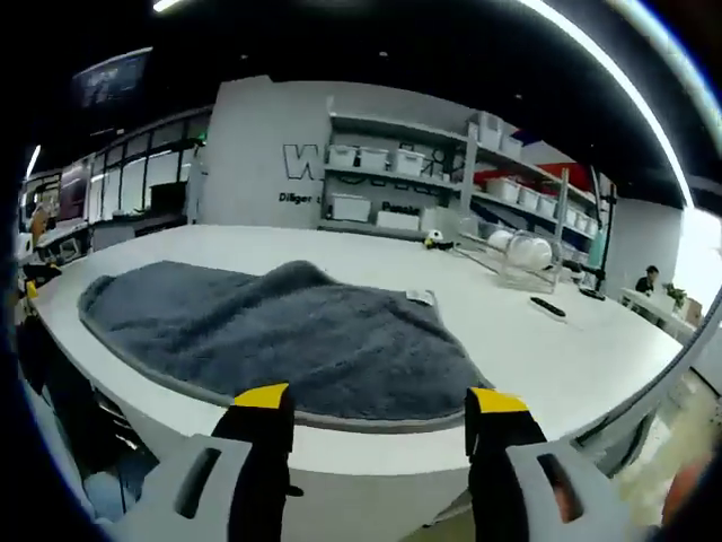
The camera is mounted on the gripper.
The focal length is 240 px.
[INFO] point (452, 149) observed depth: 2.62 m.
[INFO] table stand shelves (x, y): (413, 186)
